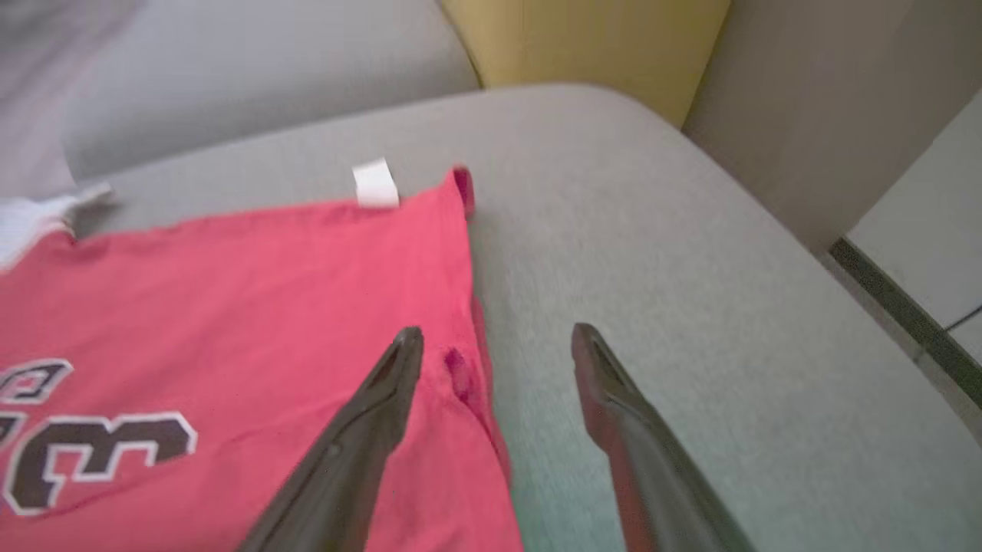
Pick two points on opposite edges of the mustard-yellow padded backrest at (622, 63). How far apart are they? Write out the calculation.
Physical size ≈ 31.9 cm
Edge pixels: (473, 63), (706, 63)
Apparent size = 706 - 473 = 233 px
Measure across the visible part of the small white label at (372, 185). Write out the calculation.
Physical size ≈ 2.7 cm
Edge pixels: (356, 189), (393, 181)
Apparent size = √((393 - 356)² + (189 - 181)²) = 38 px
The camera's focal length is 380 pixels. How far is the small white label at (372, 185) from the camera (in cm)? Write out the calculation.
Depth = focal length · physical size / apparent size = 380 · 2.7 / 38 = 27.0 cm
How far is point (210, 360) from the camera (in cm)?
18.3
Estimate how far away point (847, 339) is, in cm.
20.2
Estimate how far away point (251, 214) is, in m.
0.24
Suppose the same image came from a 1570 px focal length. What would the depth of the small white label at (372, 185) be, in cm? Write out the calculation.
Depth = focal length · physical size / apparent size = 1570 · 2.7 / 38 = 111.6 cm
